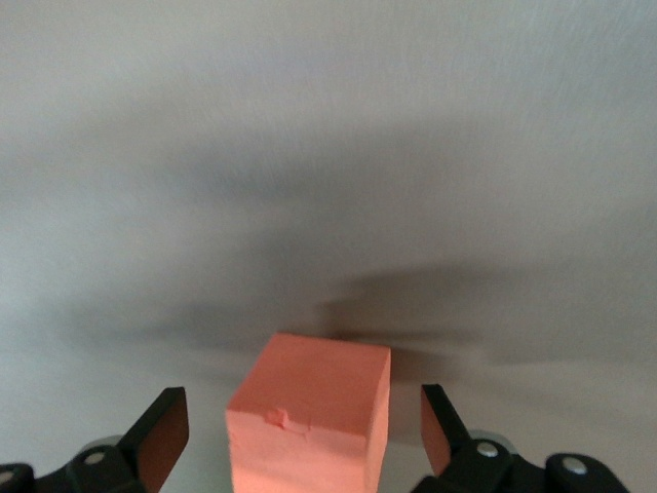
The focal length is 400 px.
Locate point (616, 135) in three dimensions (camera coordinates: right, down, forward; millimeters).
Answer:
(102, -40, 140)

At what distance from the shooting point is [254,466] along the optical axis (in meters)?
0.153

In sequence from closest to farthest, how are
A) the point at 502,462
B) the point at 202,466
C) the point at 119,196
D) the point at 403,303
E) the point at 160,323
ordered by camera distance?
the point at 502,462 < the point at 403,303 < the point at 119,196 < the point at 160,323 < the point at 202,466

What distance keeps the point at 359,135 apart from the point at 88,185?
0.147m

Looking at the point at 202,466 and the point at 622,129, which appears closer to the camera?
the point at 622,129

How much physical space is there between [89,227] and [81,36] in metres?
0.095

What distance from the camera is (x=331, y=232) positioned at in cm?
18.4

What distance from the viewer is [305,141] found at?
172 millimetres

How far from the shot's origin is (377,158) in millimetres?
167

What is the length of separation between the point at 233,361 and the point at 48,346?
14.0 cm

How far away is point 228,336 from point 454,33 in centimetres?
18.1

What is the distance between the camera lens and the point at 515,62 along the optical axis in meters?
0.141

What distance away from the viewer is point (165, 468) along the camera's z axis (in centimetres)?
13.0

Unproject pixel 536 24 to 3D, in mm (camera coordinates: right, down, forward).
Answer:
(71, -77, 136)

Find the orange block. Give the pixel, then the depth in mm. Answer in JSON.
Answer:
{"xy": [308, 421], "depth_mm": 141}

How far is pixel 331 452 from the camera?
139mm

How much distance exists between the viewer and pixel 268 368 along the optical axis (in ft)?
0.562

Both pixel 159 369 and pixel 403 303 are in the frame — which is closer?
pixel 403 303
